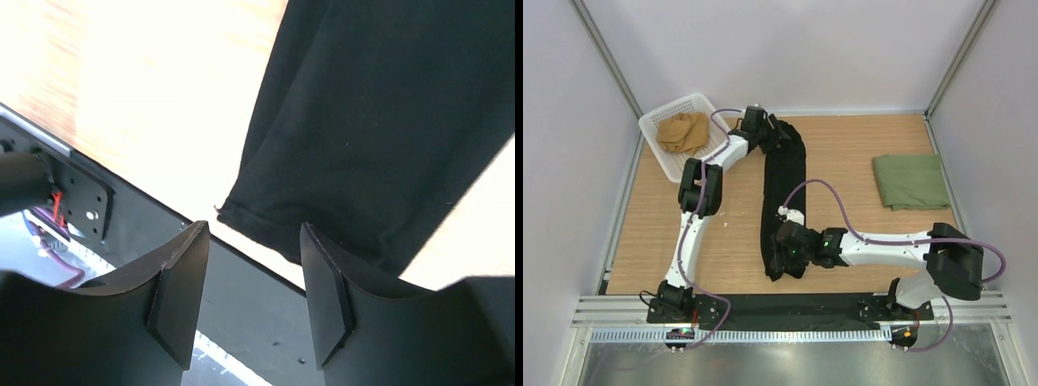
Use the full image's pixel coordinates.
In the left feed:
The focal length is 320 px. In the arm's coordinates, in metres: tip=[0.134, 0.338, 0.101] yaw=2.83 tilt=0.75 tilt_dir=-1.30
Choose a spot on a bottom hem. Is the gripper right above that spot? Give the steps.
Bottom hem: at (278, 231)
Going straight down, the gripper lands at: (308, 191)
Offset right in the image ≈ -0.025 m
Offset up in the image ≈ -0.036 m
Image right, in the arm's axes = (cos(yaw), sin(yaw)) = (cos(2.83), sin(2.83)) = (-0.952, 0.307)
Image up, in the arm's axes = (-sin(yaw), cos(yaw)) = (-0.307, -0.952)
Move = offset right × image right + offset up × image up = -0.025 × (-0.952, 0.307) + (-0.036) × (-0.307, -0.952) = (0.035, 0.027) m
New position = tip + move = (0.134, 0.338) + (0.035, 0.027) = (0.169, 0.365) m
Length of the move = √(0.035² + 0.027²) = 0.044 m
Lined up (within 0.02 m)? 0.044 ≥ 0.02, so no
